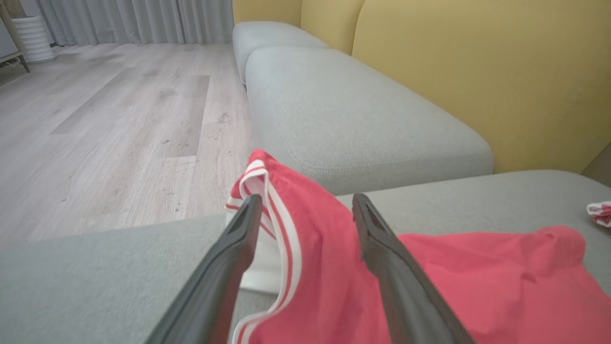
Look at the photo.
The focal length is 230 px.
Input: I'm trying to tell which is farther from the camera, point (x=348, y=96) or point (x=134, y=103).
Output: point (x=134, y=103)
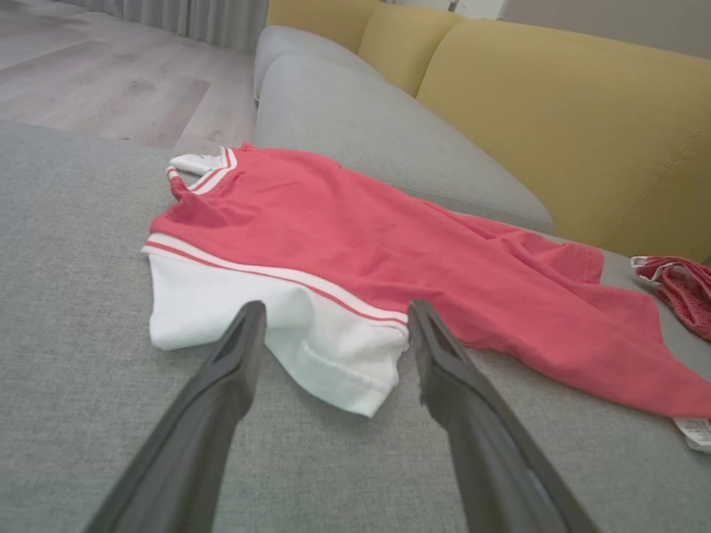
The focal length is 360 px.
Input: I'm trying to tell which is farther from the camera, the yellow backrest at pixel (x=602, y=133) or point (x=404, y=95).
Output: point (x=404, y=95)
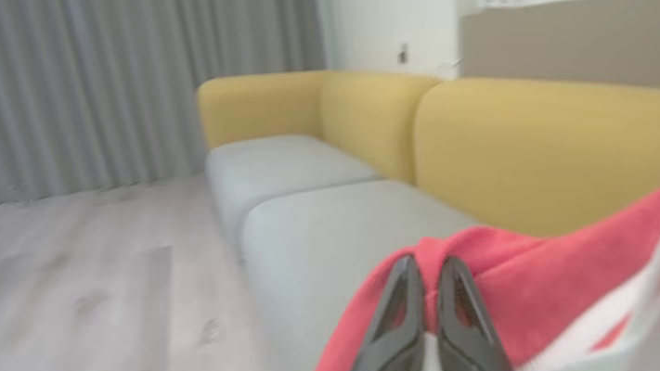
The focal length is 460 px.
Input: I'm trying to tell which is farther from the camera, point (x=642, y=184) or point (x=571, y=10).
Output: point (x=571, y=10)
